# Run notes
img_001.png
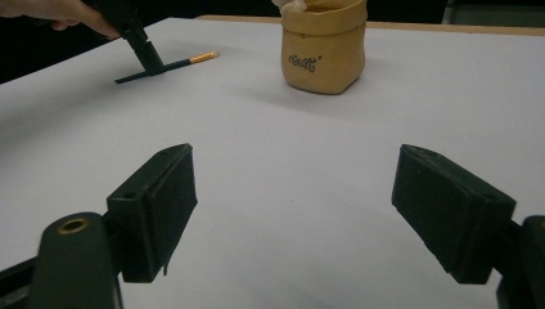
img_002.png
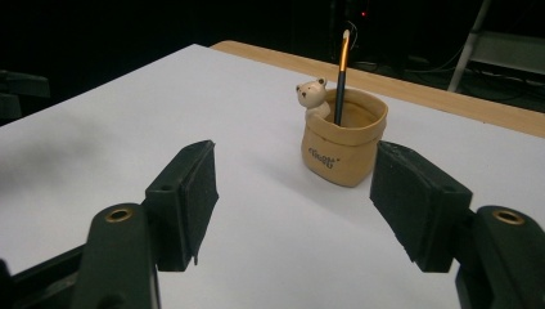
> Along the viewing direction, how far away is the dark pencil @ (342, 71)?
288 millimeters
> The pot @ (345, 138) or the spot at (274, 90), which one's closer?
the pot @ (345, 138)
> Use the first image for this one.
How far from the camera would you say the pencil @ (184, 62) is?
393 millimeters
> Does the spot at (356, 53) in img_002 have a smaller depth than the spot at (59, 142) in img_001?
no
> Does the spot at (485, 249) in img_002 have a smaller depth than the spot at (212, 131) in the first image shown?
yes
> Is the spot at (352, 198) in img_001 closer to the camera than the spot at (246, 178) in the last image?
yes
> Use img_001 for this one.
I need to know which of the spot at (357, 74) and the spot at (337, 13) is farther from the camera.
the spot at (357, 74)
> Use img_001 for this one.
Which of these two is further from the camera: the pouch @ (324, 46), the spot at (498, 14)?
the spot at (498, 14)
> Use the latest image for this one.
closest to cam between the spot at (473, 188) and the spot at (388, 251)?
the spot at (388, 251)
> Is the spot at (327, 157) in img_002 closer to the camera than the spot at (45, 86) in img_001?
yes
